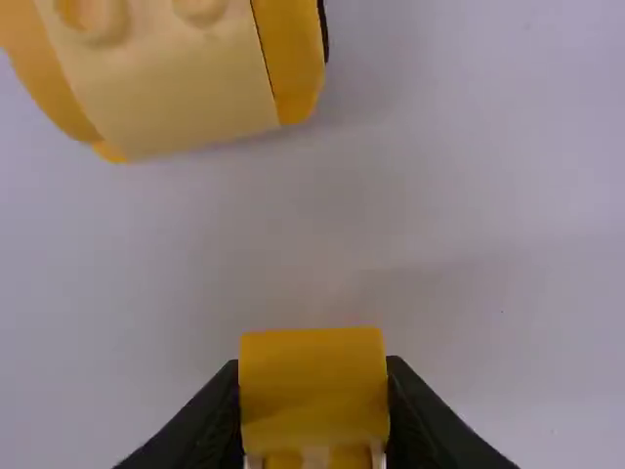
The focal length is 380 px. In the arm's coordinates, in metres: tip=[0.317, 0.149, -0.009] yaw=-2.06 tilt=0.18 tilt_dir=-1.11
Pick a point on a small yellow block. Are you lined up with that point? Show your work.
Small yellow block: pixel (312, 382)
Going straight down, the gripper lands at: (316, 379)
Offset right in the image ≈ -0.002 m
Offset up in the image ≈ 0.008 m
Image right, in the arm's axes = (cos(yaw), sin(yaw)) = (cos(-2.06), sin(-2.06)) = (-0.470, -0.883)
Image up, in the arm's axes = (-sin(yaw), cos(yaw)) = (0.883, -0.470)
Move = offset right × image right + offset up × image up = -0.002 × (-0.470, -0.883) + 0.008 × (0.883, -0.470) = (0.008, -0.002) m
Goal = tip + move = (0.317, 0.149) + (0.008, -0.002) = (0.325, 0.147) m
Length of the move = √(0.008² + (-0.002)²) = 0.008 m
Lined up (within 0.02 m)? 0.008 < 0.02, so yes
